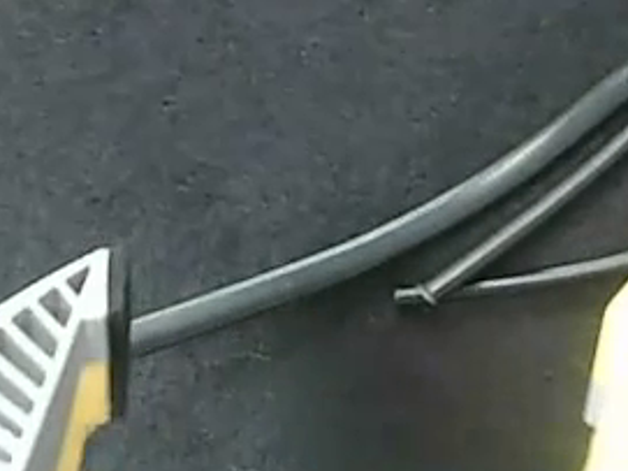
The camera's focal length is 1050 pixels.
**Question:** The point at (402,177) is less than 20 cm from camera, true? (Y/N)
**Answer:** Y

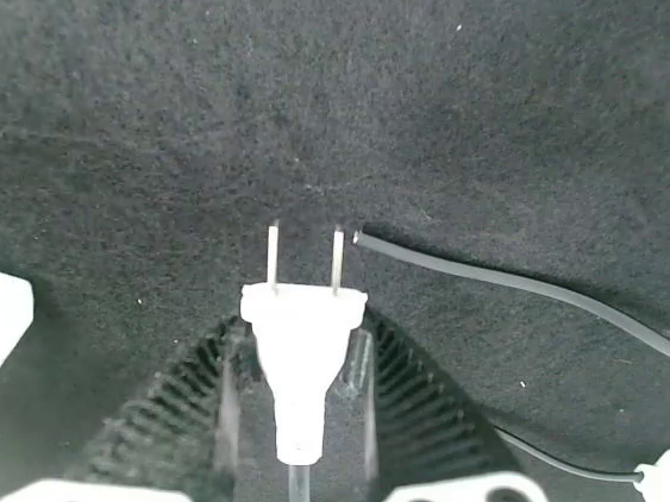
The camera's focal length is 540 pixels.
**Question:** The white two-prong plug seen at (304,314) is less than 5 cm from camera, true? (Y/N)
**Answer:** N

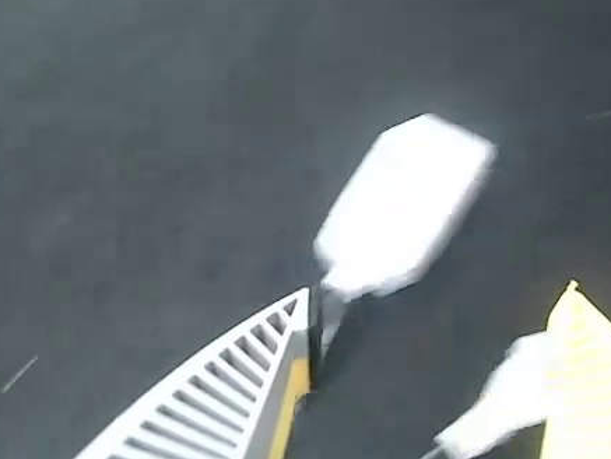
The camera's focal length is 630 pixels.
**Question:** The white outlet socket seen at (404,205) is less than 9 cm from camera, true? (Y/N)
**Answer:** N

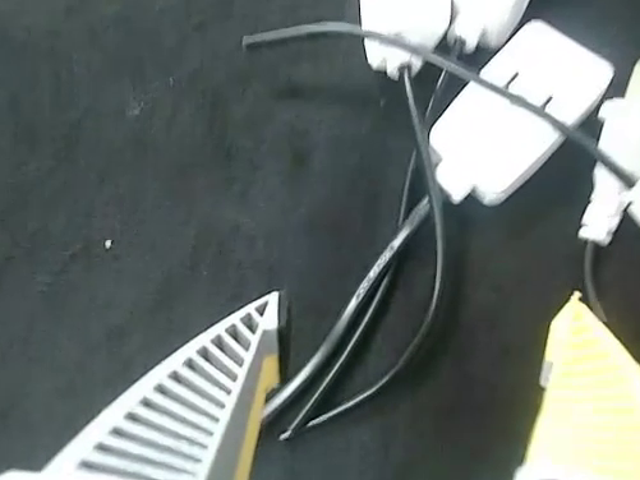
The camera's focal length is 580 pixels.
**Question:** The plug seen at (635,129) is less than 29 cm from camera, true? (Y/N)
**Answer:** Y

